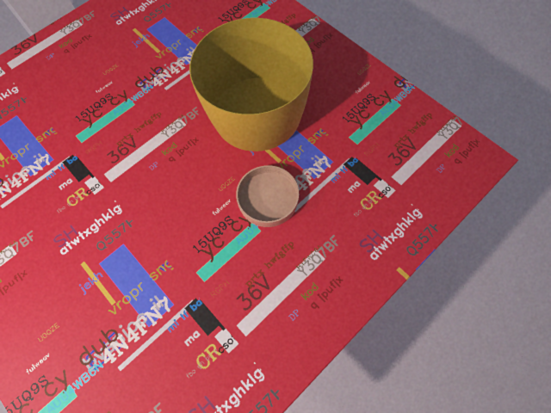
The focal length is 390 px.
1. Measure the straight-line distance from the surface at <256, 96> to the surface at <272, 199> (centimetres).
23.4 centimetres
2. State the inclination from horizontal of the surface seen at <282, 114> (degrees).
87°
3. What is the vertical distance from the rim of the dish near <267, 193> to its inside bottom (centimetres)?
2.2 centimetres
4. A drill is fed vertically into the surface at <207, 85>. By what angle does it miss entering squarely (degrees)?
82°
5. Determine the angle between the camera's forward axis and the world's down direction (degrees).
23°
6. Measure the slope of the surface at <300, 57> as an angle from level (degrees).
85°
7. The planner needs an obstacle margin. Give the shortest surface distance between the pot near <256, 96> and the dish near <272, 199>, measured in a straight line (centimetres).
4.2 centimetres
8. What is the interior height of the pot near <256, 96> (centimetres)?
13.8 centimetres
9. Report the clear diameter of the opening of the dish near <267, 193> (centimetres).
10.7 centimetres
